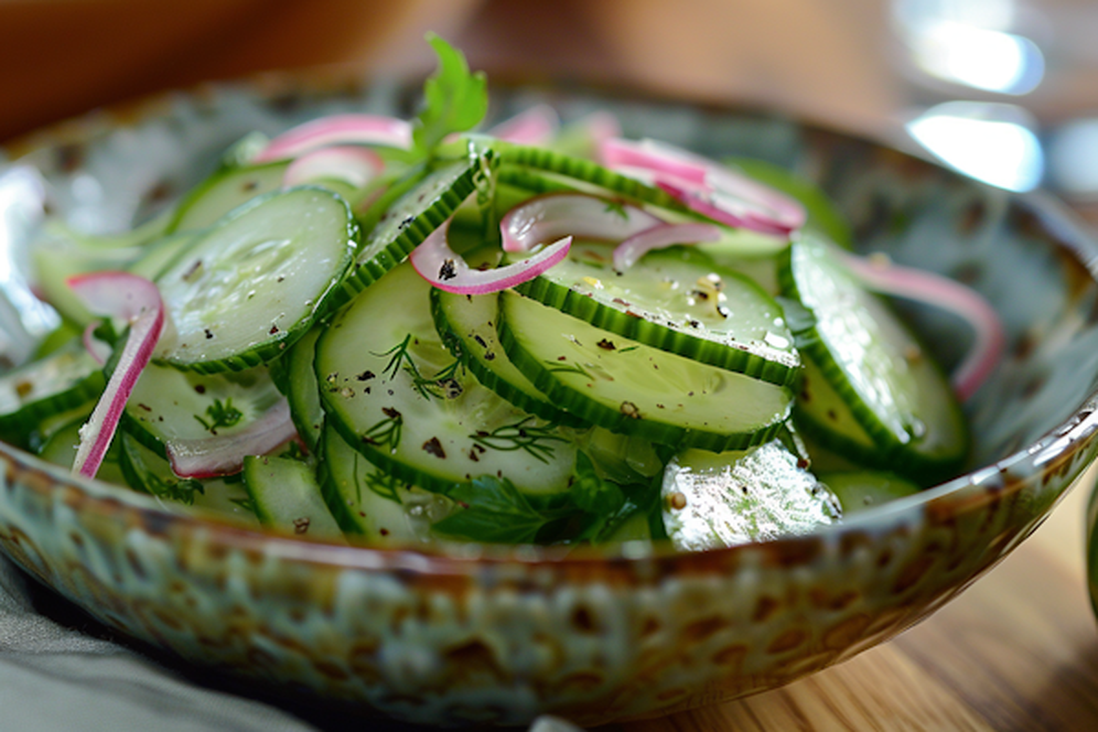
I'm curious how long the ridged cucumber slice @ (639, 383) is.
4.7 centimeters
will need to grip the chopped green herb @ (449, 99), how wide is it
1.3 centimeters
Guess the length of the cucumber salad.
16.7 centimeters
